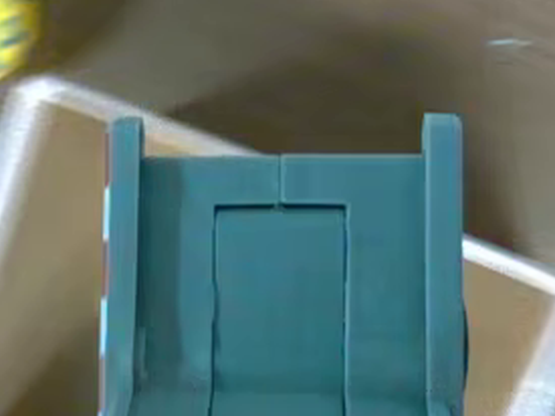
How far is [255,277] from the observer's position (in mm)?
89

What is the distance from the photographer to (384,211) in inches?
3.50

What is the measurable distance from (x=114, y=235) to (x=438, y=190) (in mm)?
44

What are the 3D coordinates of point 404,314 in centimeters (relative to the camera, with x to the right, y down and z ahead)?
(1.7, 1.4, 8.6)

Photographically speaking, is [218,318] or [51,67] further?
[51,67]

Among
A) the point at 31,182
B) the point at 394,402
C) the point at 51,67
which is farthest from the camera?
the point at 51,67

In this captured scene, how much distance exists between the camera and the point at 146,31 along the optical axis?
322 mm

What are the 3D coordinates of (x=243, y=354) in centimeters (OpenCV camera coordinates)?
(-0.5, 2.0, 8.7)

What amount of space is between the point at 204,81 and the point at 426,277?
0.245m

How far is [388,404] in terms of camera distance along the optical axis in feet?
0.277

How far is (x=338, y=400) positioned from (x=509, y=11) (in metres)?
0.242

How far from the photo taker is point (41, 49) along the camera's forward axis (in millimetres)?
335

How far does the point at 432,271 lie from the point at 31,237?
0.211 m

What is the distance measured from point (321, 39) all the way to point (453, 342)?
0.773ft

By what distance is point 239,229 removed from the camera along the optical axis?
90mm

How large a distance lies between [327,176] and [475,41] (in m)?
0.221

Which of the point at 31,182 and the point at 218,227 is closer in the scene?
the point at 218,227

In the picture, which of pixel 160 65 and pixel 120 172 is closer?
pixel 120 172

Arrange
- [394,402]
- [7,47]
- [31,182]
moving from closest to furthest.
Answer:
[394,402] → [31,182] → [7,47]

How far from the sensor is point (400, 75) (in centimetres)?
29.3

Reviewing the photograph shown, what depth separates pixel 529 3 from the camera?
0.922ft

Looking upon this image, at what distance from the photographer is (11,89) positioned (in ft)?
1.112

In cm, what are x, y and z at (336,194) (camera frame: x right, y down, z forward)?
(0.8, -0.2, 8.9)
